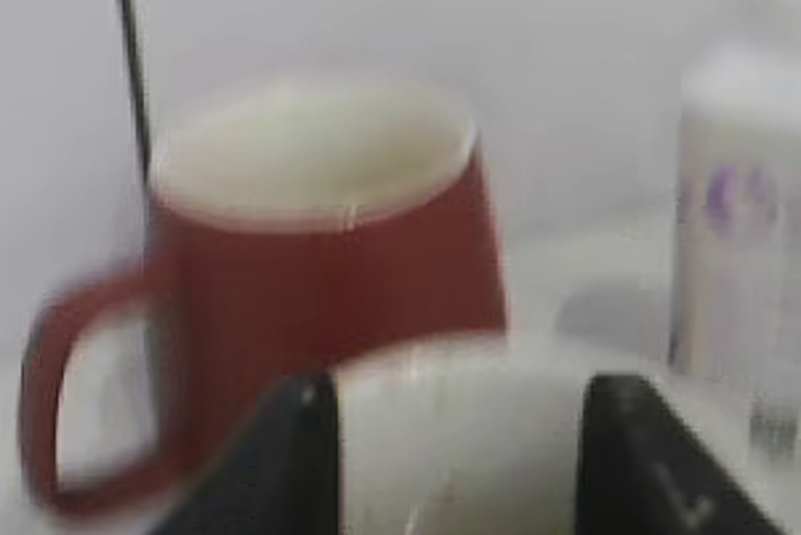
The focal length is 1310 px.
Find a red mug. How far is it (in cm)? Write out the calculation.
Pixel: (323, 230)
Endpoints: (22, 377), (477, 162)
Span in the image = sqrt((477 - 22)^2 + (377 - 162)^2) = 503 px
Real span: about 11.1 cm
Distance from the camera = focal length * real span / span in the image = 1310 * 11.1 / 503 = 28.9 cm
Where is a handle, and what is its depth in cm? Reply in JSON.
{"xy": [91, 302], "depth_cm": 28.8}
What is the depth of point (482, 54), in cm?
42.1
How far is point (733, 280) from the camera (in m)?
0.31
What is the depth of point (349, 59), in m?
0.41
